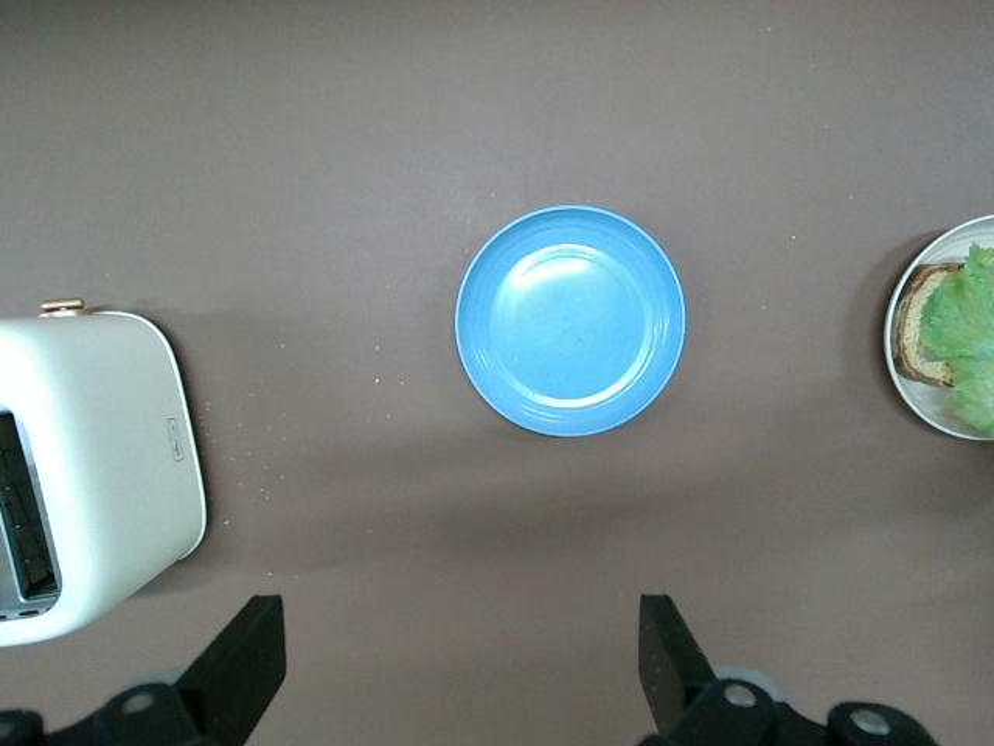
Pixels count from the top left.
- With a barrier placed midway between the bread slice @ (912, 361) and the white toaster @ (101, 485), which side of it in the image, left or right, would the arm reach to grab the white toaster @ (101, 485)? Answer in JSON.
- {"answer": "left"}
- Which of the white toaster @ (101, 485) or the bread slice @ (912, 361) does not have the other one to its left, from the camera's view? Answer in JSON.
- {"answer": "the white toaster"}
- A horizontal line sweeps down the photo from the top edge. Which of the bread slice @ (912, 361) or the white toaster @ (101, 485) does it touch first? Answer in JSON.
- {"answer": "the bread slice"}
